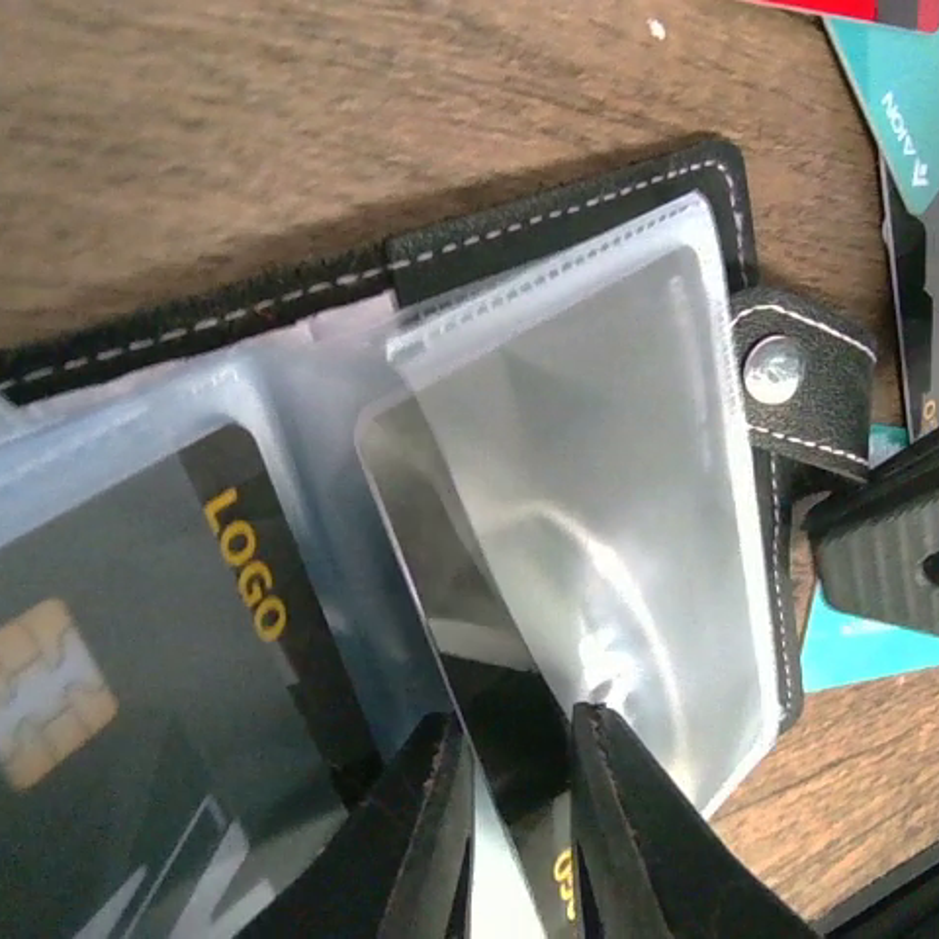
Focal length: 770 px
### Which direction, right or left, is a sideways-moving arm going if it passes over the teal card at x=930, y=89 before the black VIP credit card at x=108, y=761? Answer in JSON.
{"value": "left"}

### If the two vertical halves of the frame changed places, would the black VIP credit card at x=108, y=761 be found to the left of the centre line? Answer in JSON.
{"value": "no"}

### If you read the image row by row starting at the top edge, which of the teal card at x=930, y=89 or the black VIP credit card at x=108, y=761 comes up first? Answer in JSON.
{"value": "the teal card"}

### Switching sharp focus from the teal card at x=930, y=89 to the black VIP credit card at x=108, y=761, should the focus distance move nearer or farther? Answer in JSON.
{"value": "nearer"}

